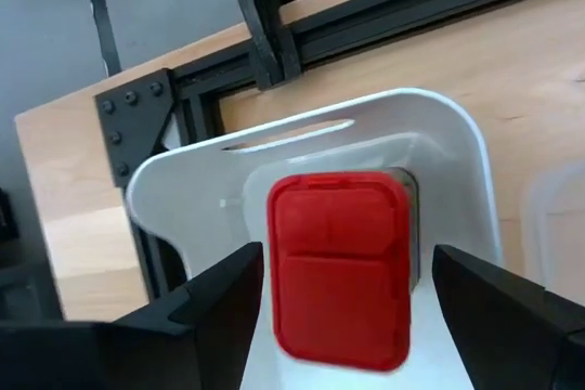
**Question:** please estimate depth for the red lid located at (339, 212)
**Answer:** around 118 millimeters

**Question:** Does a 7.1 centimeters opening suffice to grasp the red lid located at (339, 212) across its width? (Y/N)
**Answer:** Y

